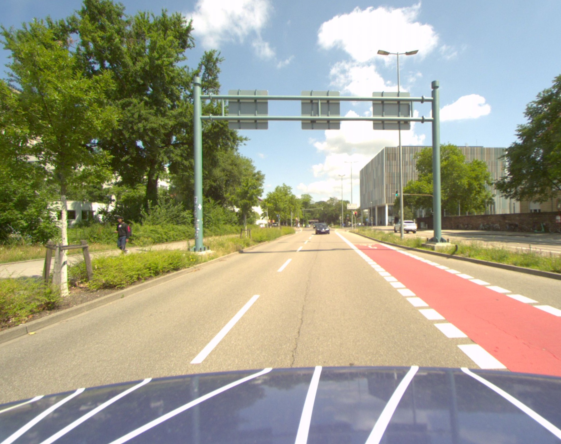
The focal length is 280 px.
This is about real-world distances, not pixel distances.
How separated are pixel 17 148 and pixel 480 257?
40.9 ft

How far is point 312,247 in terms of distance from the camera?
59.7ft

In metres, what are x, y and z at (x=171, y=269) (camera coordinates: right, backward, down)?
(-3.29, -9.41, 1.49)

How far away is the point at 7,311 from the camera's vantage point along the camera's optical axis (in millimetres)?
5129

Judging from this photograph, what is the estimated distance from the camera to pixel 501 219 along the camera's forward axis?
33573 millimetres

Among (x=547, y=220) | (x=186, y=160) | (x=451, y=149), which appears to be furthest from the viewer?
(x=451, y=149)

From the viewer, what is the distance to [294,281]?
8064 mm

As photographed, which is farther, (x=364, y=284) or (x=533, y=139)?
(x=533, y=139)

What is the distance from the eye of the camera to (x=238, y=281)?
859cm

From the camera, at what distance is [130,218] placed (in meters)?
23.6

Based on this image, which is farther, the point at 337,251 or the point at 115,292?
the point at 337,251

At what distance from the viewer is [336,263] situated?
35.3 ft

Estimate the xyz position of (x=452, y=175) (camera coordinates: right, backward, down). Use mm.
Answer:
(30042, -45898, -8113)

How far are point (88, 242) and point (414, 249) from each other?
702 inches

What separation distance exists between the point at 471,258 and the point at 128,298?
10.1 m

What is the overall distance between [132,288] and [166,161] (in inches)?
628

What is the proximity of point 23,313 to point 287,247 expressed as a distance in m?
14.7

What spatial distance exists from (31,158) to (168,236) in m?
15.6

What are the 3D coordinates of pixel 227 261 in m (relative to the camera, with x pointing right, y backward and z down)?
(-2.24, -13.26, 1.77)

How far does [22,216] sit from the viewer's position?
15010 millimetres

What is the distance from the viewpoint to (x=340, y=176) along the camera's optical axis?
250 feet

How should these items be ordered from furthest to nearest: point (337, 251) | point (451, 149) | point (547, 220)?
point (451, 149) → point (547, 220) → point (337, 251)

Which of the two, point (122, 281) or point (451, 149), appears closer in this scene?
point (122, 281)
